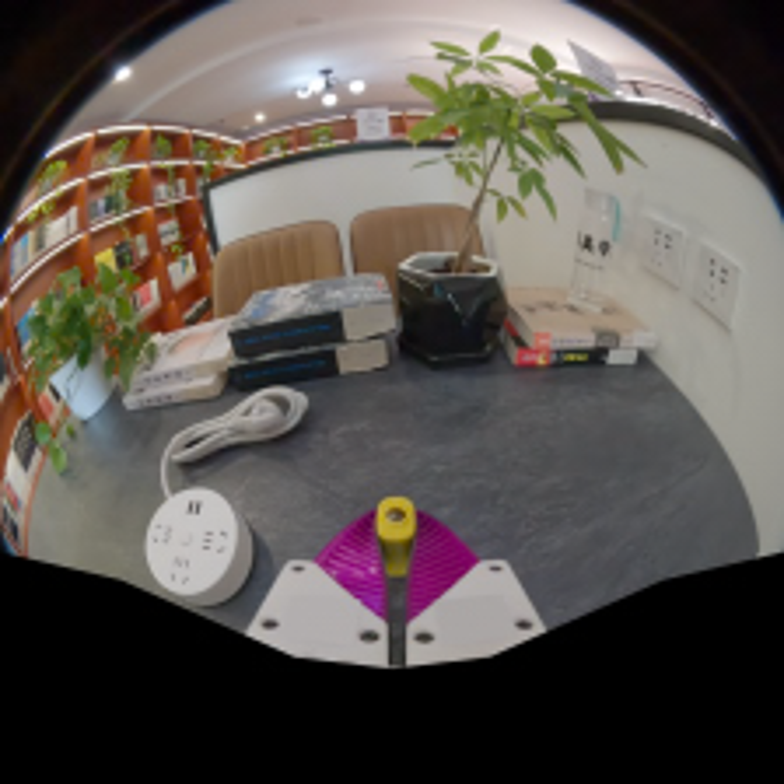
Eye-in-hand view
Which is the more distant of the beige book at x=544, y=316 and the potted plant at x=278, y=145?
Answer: potted plant
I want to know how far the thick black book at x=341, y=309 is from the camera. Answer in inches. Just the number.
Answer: 13.1
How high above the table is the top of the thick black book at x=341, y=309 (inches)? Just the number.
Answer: 3.4
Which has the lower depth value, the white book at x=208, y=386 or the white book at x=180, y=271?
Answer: white book at x=208, y=386
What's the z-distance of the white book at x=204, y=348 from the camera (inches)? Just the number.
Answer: 15.1
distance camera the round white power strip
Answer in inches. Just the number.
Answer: 6.7
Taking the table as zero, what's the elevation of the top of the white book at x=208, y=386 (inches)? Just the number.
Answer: 1.0
